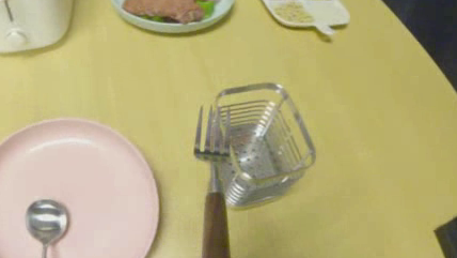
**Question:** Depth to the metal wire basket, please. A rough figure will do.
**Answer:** Approximately 39cm

